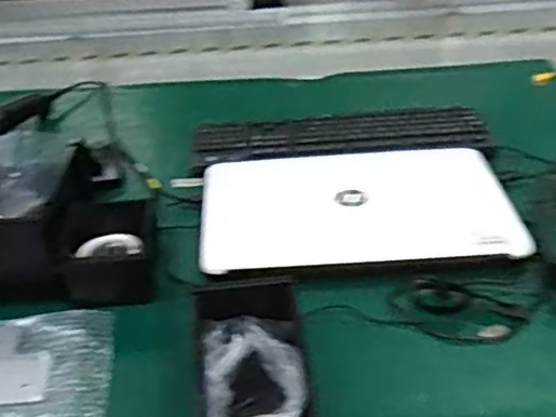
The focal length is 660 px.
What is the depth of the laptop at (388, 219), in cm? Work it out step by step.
Endpoints: (199, 227), (516, 209)
Physical size ~ 40.9 cm
Size in the image = sqrt((516 - 199)**2 + (227 - 209)**2) = 318 px
Depth = focal length * physical size / size in the image = 660 * 40.9 / 318 = 84.9 cm
